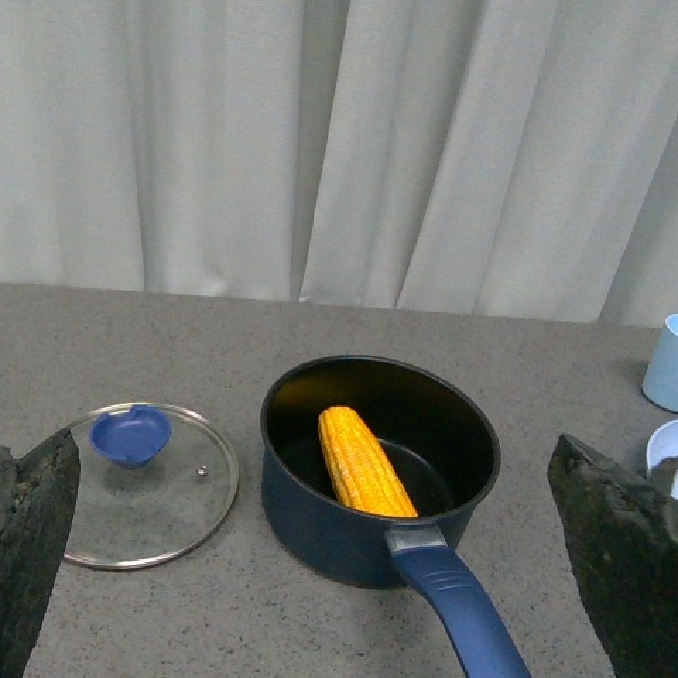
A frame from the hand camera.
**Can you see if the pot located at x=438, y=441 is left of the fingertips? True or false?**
False

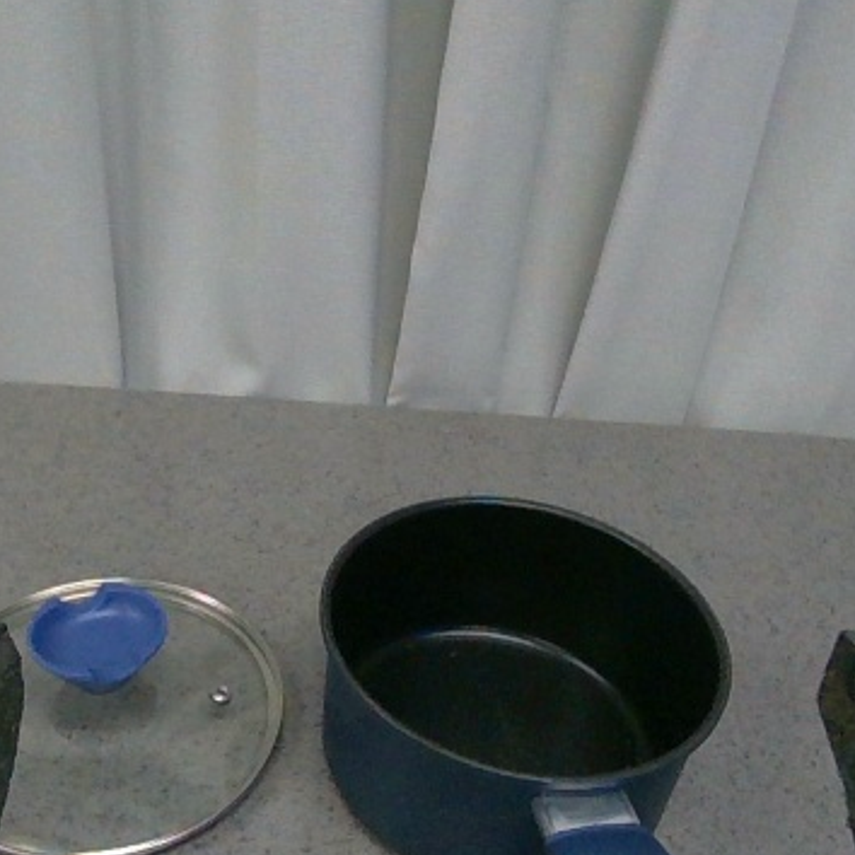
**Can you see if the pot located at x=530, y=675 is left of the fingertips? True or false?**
False

